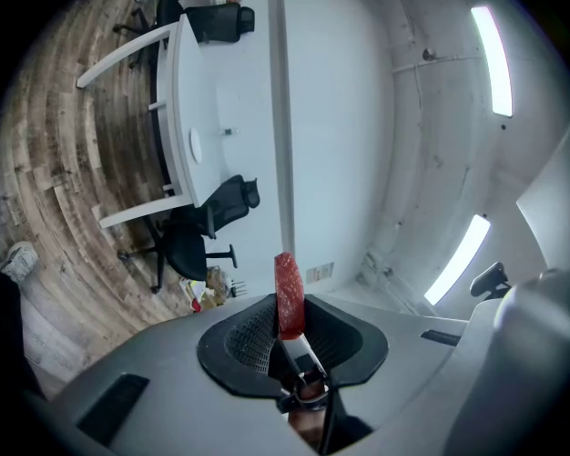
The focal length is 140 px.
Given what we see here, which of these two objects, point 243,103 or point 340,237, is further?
point 340,237

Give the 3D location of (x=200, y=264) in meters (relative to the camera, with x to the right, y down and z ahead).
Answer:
(-0.715, 0.305, 1.045)

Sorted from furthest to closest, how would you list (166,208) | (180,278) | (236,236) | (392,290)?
(392,290)
(236,236)
(180,278)
(166,208)

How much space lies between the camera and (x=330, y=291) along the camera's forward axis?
3.000 m

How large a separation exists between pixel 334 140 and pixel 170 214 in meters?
1.787

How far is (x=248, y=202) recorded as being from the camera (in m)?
1.416

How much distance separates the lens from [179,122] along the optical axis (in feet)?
1.299

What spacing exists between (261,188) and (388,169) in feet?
6.440

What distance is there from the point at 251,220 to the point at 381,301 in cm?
298.4

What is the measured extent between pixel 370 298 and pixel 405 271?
1.092 m

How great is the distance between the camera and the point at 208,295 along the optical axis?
1.603m

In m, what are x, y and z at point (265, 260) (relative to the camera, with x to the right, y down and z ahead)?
(-0.317, 0.524, 2.175)

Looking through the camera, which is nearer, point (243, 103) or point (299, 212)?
point (243, 103)

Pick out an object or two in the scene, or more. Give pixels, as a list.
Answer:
- meat (289, 292)

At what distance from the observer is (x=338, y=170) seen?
1.605 meters

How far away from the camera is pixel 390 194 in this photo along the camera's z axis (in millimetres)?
1876

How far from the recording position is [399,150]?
1.512 metres

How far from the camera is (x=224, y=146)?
1.275m
